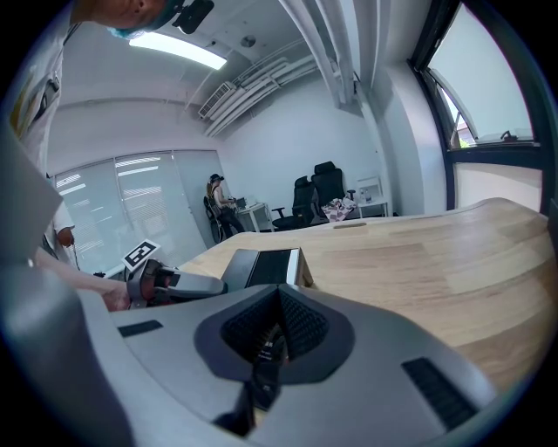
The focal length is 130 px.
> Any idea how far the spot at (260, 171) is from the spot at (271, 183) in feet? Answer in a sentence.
In the real scene, the spot at (260, 171) and the spot at (271, 183) are separated by 1.3ft, point to point.
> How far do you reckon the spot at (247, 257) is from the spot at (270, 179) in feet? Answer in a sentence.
The spot at (247, 257) and the spot at (270, 179) are 8.8ft apart.
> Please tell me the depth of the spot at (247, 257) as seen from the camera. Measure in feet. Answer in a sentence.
From the lens, the spot at (247, 257) is about 0.7ft away.
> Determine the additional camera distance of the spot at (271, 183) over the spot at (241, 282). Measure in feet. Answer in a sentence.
The additional distance from the camera to the spot at (271, 183), beyond the spot at (241, 282), is 8.5ft.
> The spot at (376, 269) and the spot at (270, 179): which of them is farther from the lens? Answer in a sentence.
In this photo, of the spot at (376, 269) and the spot at (270, 179), the more distant one is the spot at (270, 179).
